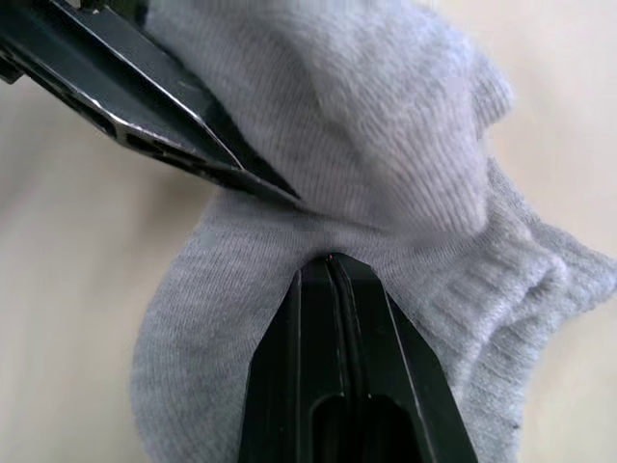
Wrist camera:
Input: Say the depth of point x=195, y=31. I need it in m.
Output: about 0.071 m
Input: Say the depth of point x=332, y=250. I need it in m.
Output: about 0.090 m
Input: Say the depth of point x=201, y=330. I need it in m.
Output: about 0.082 m
Input: Say the depth of point x=383, y=324. I need it in m.
Output: about 0.065 m
Input: Say the depth of point x=376, y=235. I need it in m.
Output: about 0.091 m
